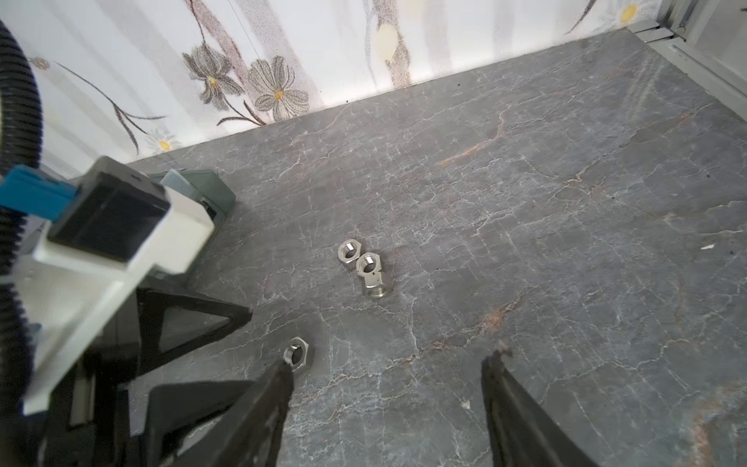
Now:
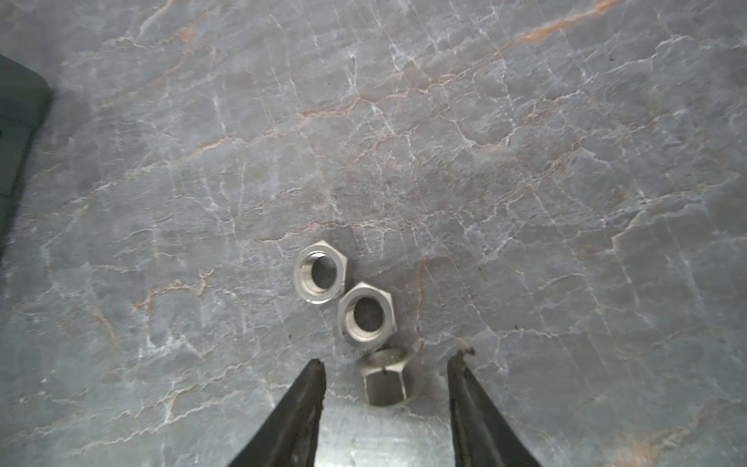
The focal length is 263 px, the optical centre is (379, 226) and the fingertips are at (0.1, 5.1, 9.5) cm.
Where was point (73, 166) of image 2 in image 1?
[239, 228]
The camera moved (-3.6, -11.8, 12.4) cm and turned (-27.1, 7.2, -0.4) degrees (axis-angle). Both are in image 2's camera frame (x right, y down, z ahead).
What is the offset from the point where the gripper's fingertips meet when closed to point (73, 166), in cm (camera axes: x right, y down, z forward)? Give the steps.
Match in image 1: (239, 228)
Lens distortion: small
Corrected for the turn = (239, 228) rotated by (27.1, -7.2, 0.4) degrees = (172, 86)
Disparity in x = 172 - 73 = 99 px
Pixels from centre = 172 - 379 = -207 px
Depth = (focal length · move right - pixels from centre · move ahead) / disparity = (263 · (-3.6) - (-207) · 12.4) / 99 = (-946.8 - (-2566.8)) / 99 = 1620 / 99 = 16.4 cm
Right of the camera ≈ -19.2 cm
Down from the camera ≈ -3.5 cm
From the fingertips = (right, down, depth) - fingertips = (-19.2, -3.5, 16.4) - (0.1, 5.1, 9.5) = (-19.3, -8.6, 6.9) cm
Between the fingers? no
